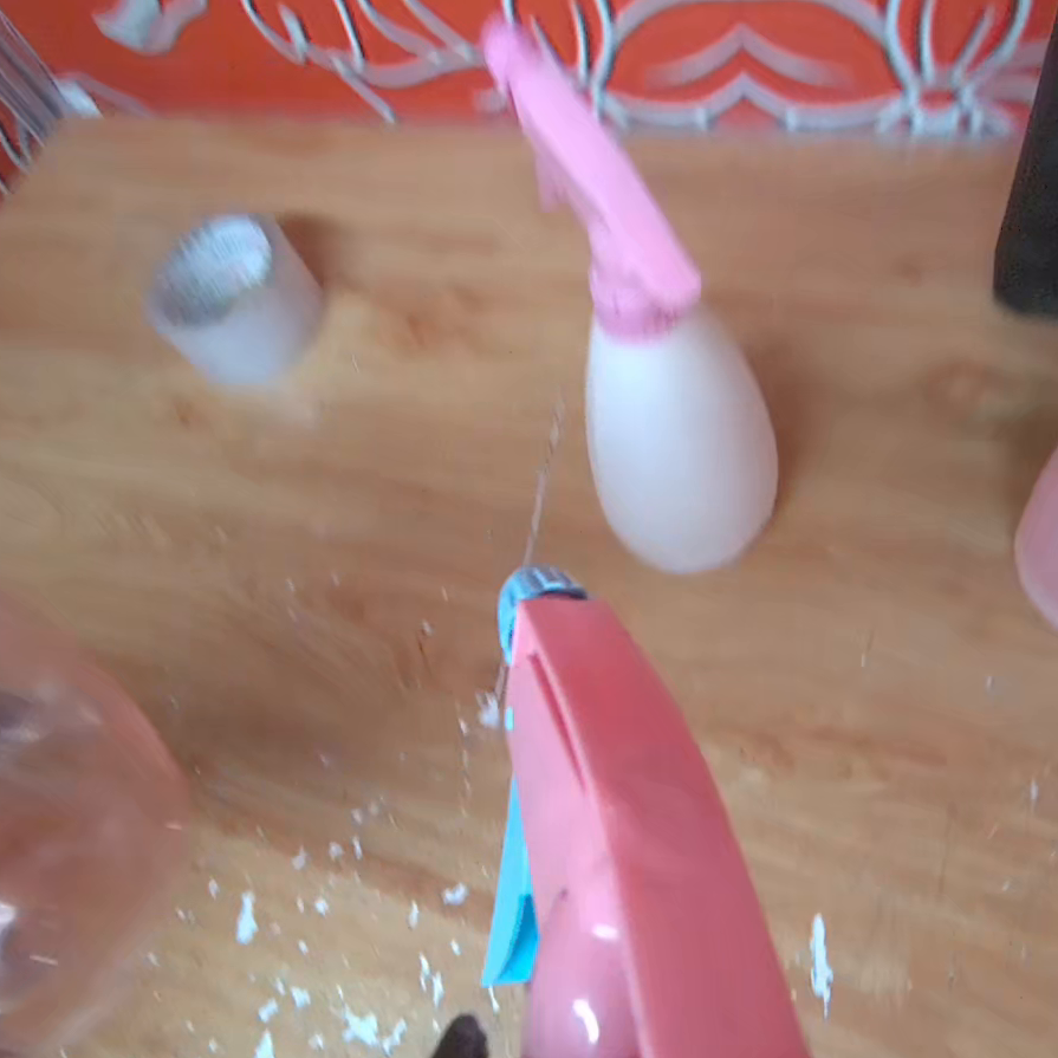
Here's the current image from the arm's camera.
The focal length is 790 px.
Prompt: If this image were rotated 180 degrees, on which side of the pink spray nozzle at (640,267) would the tape roll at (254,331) be, left or right?
Response: right

Prompt: If the robot grabbed the tape roll when it meant to grab the pink spray nozzle, did it err to the left or right?
Response: left

Prompt: In a depth map where nearer surfaces are rendered brighter, which of the tape roll or the pink spray nozzle would appear brighter?
Response: the pink spray nozzle

